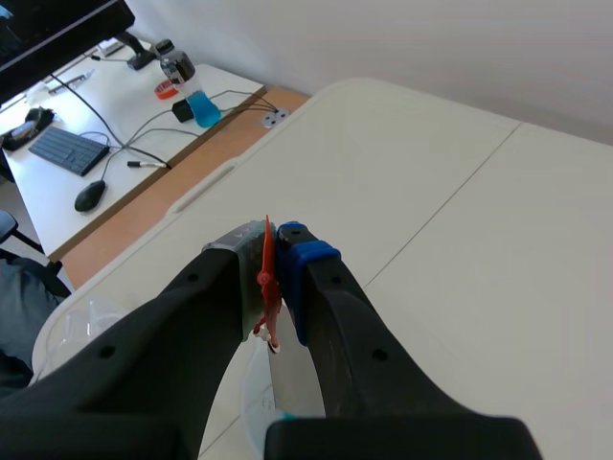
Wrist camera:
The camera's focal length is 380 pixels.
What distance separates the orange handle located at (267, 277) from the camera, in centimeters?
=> roughly 11.7 centimeters
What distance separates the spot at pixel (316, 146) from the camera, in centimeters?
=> roughly 47.8 centimeters
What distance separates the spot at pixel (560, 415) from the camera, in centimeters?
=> roughly 24.2 centimeters
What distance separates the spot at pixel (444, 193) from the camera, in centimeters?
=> roughly 37.5 centimeters
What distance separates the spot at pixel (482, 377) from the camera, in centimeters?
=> roughly 26.9 centimeters
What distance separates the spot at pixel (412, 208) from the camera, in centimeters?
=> roughly 37.7 centimeters
